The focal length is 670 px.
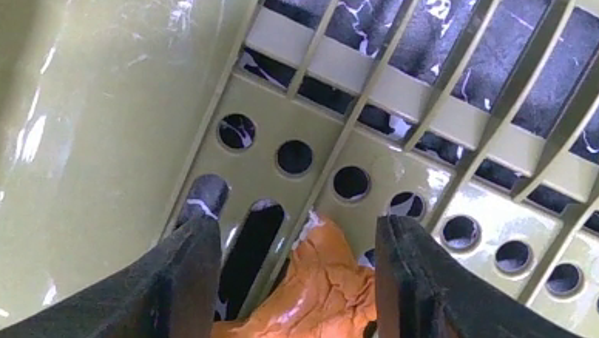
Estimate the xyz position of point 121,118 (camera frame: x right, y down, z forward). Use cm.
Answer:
(-4.5, -1.3, 17.1)

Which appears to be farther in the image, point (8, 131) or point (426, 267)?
point (8, 131)

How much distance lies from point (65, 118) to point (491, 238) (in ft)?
0.378

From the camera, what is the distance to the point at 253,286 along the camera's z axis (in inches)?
7.28

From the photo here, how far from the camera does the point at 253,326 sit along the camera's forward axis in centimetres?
16.7

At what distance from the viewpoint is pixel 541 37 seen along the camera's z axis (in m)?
0.158

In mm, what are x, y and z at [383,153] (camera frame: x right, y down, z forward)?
(22, -4, 172)

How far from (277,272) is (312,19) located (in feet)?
0.221

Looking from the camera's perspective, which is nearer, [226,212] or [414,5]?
[414,5]

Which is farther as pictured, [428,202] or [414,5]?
[428,202]

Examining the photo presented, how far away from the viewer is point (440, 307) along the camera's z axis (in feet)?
0.292

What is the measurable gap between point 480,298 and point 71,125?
4.66 inches

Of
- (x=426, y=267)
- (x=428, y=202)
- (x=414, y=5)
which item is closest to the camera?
(x=426, y=267)

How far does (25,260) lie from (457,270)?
126mm

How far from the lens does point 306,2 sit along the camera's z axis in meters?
0.163

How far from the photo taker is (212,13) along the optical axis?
0.162 m

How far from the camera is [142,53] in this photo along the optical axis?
16.6 cm

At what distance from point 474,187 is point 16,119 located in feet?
0.385

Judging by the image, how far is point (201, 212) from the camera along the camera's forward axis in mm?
181

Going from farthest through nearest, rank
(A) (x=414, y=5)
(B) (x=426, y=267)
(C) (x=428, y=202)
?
1. (C) (x=428, y=202)
2. (A) (x=414, y=5)
3. (B) (x=426, y=267)

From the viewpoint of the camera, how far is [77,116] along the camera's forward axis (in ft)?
0.562

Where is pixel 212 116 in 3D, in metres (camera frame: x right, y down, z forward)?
(-0.022, -0.013, 0.171)

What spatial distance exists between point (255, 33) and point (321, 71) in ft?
0.061
